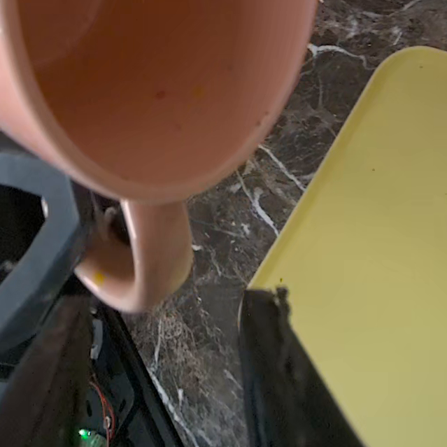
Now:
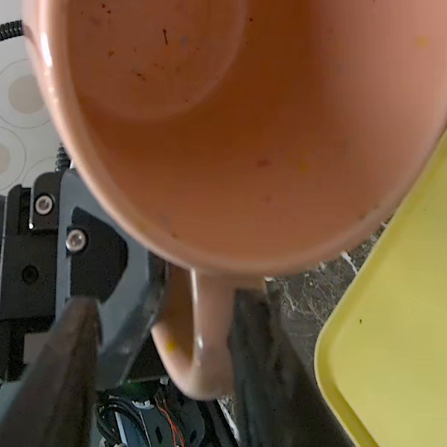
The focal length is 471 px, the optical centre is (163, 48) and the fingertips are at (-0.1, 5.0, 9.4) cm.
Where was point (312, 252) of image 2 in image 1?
[212, 167]
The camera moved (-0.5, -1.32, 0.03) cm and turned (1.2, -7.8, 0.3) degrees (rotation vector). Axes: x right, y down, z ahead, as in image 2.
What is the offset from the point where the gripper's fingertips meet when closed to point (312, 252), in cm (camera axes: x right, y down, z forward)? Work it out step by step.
Match in image 1: (212, 167)
Lens distortion: small
Without the rotation = (212, 167) rotated by (-1.2, 7.8, -0.3) degrees = (279, 180)
Parallax in y = 180 - 252 = -72 px
Pixels from centre = 180 - 48 = 132 px
Depth = (focal length * move down - pixels from centre * move ahead) / parallax = (471 * (-1.32) - 132 * 0.03) / (-72) = (-621.72 - 3.96) / (-72) = -625.68 / (-72) = 8.7 cm
Right of the camera: about 2.7 cm
Down from the camera: about 3.5 cm
From the fingertips = (right, down, depth) - fingertips = (2.7, 3.5, 8.7) - (-0.1, 5.0, 9.4) = (2.8, -1.5, -0.7) cm
Is that point where the fingertips would close? maybe
